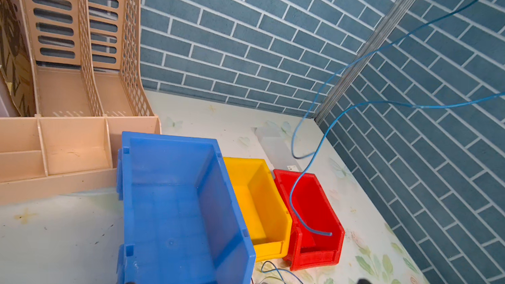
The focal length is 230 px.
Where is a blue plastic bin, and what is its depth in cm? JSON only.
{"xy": [187, 254], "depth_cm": 32.2}
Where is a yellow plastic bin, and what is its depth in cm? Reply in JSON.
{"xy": [265, 213], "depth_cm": 45.5}
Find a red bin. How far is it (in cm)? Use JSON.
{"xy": [319, 253], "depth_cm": 43.0}
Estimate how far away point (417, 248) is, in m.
0.649
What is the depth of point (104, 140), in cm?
37.1
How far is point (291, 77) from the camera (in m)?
0.766
